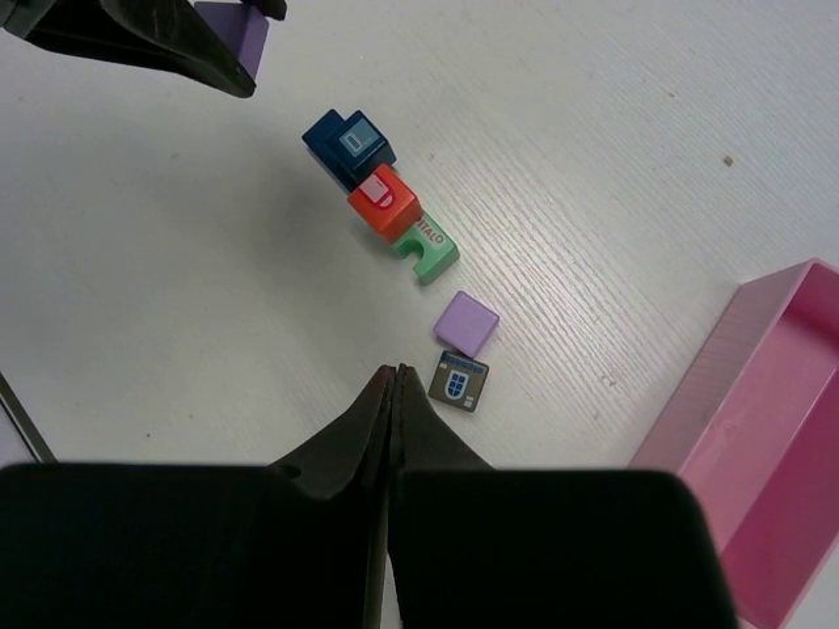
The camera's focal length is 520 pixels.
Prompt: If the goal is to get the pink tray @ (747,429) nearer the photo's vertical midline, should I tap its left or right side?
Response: right

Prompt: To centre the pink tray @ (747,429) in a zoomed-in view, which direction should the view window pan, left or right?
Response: right

